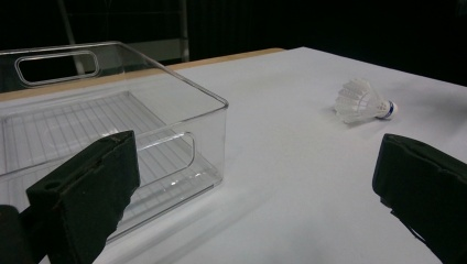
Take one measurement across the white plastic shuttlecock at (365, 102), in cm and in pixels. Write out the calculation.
True size ≈ 5.2 cm
Endpoints: (363, 79), (367, 118)
Size in the image = √((367 - 363)² + (118 - 79)²) = 39 px
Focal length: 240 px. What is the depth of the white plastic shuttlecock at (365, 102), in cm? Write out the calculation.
Distance = focal length · true size / size in the image = 240 · 5.2 / 39 = 32.0 cm
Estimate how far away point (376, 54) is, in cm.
82.6
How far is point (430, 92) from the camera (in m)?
0.45
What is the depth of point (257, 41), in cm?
165.0
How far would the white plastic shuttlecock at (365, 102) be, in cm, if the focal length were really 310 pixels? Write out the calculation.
Distance = focal length · true size / size in the image = 310 · 5.2 / 39 = 41.3 cm
